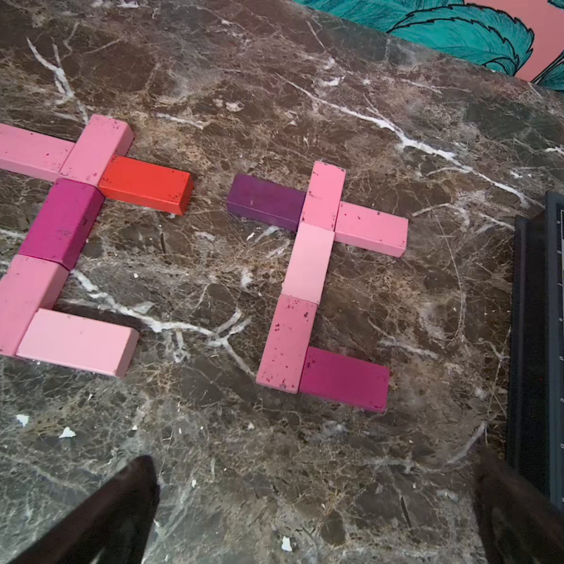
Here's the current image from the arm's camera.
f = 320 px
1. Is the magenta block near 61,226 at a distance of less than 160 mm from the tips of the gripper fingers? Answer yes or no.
No
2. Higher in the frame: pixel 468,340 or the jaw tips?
Pixel 468,340
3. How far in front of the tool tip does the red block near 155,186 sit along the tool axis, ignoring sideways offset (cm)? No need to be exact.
~19 cm
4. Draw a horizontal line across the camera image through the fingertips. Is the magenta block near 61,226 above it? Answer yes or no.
Yes
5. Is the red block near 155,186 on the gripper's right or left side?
Left
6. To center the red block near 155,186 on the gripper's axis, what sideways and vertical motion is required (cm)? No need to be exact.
Left 12 cm and up 5 cm
